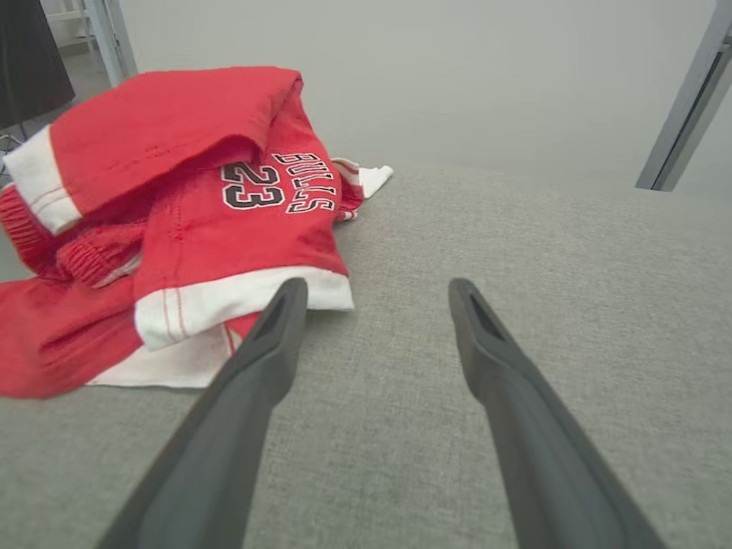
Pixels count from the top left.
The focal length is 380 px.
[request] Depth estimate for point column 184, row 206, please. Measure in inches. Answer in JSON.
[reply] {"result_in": 8}
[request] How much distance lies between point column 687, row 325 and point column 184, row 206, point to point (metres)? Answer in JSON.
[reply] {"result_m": 0.28}
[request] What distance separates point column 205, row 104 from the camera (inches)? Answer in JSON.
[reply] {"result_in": 8}
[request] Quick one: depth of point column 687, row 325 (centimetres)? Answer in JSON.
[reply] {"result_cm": 20}
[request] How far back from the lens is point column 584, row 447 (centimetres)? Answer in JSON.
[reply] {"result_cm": 6}
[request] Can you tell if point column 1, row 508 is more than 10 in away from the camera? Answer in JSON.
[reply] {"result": false}
